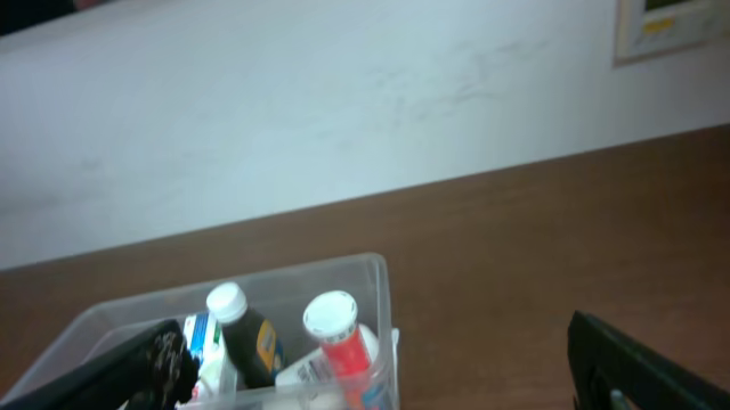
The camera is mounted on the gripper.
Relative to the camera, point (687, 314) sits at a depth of 31.7cm.
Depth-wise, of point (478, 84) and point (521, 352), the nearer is point (521, 352).
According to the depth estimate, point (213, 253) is 62.5cm from the camera.
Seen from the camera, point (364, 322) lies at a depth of 36.1cm.
